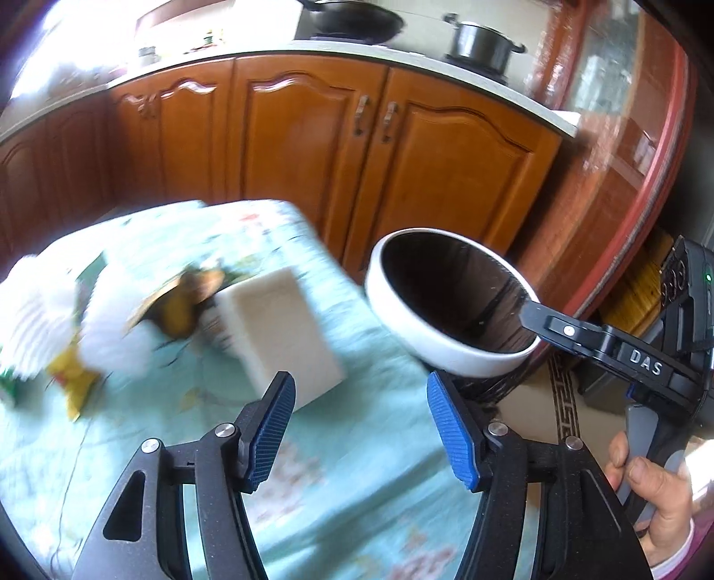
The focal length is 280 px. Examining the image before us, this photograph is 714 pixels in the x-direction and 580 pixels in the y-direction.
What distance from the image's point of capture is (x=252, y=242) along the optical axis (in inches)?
10.84

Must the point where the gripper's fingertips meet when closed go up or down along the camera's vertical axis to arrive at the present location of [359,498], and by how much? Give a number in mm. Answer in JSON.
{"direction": "down", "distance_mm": 73}

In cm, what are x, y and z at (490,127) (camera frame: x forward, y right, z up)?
(47.6, 29.1, 40.2)

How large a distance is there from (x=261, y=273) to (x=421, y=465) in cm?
20.7

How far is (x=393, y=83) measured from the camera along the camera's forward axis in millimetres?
469

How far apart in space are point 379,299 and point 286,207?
0.669 feet

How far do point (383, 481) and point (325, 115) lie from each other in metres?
0.721

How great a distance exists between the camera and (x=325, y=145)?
24.25 inches

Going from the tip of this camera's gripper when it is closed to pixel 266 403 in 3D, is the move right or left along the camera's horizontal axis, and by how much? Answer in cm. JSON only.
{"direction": "left", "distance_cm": 3.4}

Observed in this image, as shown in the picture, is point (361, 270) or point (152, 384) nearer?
point (152, 384)

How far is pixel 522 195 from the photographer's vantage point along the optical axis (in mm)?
553

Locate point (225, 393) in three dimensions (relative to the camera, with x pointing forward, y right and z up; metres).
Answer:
(0.158, -0.089, -0.057)

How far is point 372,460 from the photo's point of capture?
0.477ft

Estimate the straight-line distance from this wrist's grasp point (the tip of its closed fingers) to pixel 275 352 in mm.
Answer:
44

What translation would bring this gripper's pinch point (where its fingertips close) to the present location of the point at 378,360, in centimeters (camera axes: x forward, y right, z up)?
(6.7, 1.3, -0.5)

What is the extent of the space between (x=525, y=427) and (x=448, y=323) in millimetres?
791

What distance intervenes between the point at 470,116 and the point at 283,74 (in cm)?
47.5

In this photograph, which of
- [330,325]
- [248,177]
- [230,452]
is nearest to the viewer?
[230,452]

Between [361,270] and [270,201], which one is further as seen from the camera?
[361,270]

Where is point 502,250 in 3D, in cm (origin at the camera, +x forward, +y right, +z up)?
(66.7, 38.2, 14.9)

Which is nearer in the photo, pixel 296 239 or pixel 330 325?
pixel 330 325

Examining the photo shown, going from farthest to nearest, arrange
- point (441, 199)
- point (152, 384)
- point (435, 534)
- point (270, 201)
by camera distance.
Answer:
point (441, 199) → point (270, 201) → point (152, 384) → point (435, 534)

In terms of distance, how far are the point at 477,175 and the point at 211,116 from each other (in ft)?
2.605

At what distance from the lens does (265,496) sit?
11.9 cm

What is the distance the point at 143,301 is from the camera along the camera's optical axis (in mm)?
192

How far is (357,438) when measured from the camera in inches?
6.10

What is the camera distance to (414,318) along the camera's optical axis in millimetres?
201
